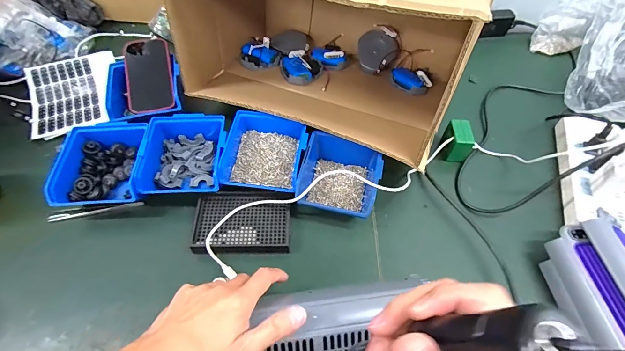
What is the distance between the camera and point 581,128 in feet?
1.902

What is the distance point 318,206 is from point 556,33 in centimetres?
72.1

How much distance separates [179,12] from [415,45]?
425 mm

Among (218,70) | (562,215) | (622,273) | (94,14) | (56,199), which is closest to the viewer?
(622,273)

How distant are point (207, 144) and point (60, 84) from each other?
362 millimetres

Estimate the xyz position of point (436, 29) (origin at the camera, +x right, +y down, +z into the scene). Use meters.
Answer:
(0.233, -0.275, 0.634)

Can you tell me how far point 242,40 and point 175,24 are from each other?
0.207m

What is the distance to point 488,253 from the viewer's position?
46.5 centimetres

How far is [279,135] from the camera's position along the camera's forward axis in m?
0.569

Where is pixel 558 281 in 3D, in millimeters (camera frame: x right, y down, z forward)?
(322, 138, 442)

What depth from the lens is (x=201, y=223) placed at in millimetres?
488

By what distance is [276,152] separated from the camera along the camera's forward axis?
1.823ft

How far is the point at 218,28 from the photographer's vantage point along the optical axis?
618 mm

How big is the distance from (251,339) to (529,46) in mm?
857

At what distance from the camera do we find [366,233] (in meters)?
0.499

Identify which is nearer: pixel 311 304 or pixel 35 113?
pixel 311 304

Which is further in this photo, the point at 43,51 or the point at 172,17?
the point at 43,51

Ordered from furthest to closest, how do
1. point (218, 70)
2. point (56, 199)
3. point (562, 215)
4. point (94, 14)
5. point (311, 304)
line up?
1. point (94, 14)
2. point (218, 70)
3. point (562, 215)
4. point (56, 199)
5. point (311, 304)

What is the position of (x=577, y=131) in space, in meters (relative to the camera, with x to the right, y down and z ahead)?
(0.456, -0.075, 0.582)

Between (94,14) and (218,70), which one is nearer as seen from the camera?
(218,70)

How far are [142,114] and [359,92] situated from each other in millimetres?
392

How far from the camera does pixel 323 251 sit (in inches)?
19.05

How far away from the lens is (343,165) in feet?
1.845
